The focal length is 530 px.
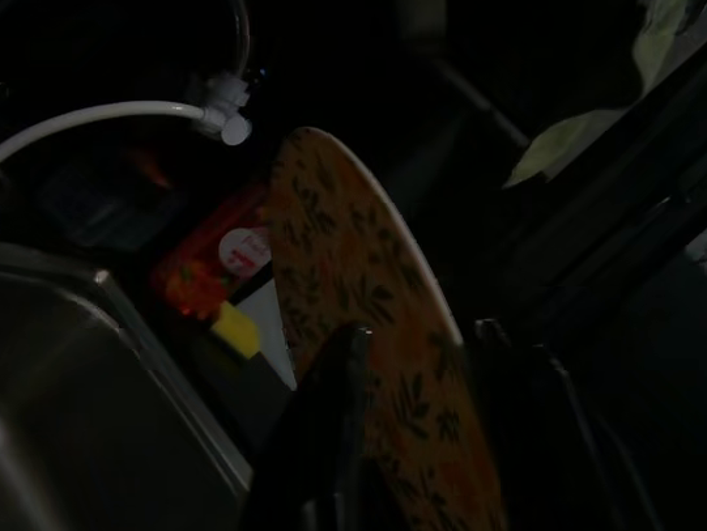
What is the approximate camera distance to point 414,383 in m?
0.119

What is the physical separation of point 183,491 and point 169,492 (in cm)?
1.4

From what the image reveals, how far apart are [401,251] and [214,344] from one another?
1.945 feet

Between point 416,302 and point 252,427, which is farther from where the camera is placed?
point 252,427

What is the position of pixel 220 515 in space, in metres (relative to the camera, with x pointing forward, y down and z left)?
(0.522, 0.246, 0.131)

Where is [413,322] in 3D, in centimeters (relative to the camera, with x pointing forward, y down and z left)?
(11.7, 1.3, -1.3)

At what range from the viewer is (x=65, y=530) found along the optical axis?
1.717ft

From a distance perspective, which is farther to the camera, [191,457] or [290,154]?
[191,457]

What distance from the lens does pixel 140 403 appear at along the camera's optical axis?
1.822 feet

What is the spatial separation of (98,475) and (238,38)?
0.442m

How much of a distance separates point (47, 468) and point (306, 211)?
0.522 m

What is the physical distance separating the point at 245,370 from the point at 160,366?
0.143 metres

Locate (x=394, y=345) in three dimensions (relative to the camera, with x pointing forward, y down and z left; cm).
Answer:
(12.7, 1.9, -1.0)

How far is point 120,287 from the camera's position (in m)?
0.604

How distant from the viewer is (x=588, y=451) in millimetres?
67

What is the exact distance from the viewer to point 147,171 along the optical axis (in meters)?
0.565

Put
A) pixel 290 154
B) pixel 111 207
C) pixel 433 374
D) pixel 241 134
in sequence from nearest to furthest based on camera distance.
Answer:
pixel 433 374, pixel 290 154, pixel 241 134, pixel 111 207

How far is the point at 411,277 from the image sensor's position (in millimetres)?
116

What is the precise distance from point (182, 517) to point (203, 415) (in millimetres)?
98

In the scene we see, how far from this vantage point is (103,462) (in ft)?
1.779

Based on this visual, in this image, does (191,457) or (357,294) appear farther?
(191,457)

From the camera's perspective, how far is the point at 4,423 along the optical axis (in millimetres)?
543

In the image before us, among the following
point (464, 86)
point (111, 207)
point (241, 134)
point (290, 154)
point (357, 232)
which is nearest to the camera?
point (357, 232)
